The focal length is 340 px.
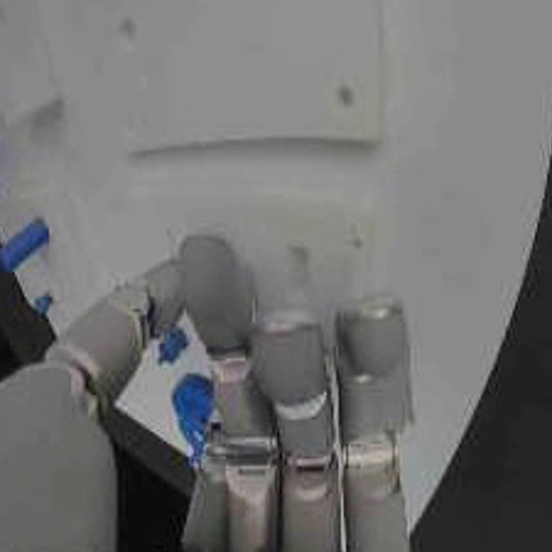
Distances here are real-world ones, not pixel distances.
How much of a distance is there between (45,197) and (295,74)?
16.9 cm

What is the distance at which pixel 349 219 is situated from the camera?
0.11 meters

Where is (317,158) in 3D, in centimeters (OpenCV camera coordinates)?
(1.4, -3.1, 11.2)

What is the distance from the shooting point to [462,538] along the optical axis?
16.1 centimetres

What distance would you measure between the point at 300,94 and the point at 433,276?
0.06 metres

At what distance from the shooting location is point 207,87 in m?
0.11

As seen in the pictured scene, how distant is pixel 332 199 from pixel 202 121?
1.95 inches

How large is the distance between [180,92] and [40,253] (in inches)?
7.14

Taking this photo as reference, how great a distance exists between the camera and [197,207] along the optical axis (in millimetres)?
135

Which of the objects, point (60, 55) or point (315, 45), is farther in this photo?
point (60, 55)

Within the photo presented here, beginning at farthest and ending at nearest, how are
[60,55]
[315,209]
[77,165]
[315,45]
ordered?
[77,165]
[60,55]
[315,209]
[315,45]

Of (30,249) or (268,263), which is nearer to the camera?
(268,263)

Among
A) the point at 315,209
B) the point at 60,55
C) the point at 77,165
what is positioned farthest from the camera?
the point at 77,165

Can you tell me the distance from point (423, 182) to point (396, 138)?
13mm

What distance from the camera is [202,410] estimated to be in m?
0.20

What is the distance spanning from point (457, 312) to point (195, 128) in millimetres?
103

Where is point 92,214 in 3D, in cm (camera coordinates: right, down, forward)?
(-10.7, -3.4, 18.3)

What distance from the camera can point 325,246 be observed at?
0.381 feet

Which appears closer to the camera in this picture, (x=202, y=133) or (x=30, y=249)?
(x=202, y=133)

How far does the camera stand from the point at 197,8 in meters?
0.10

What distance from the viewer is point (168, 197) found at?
0.14 m

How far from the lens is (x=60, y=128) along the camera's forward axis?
0.16m

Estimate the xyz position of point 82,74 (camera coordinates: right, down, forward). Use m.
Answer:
(-0.084, -0.082, 0.136)
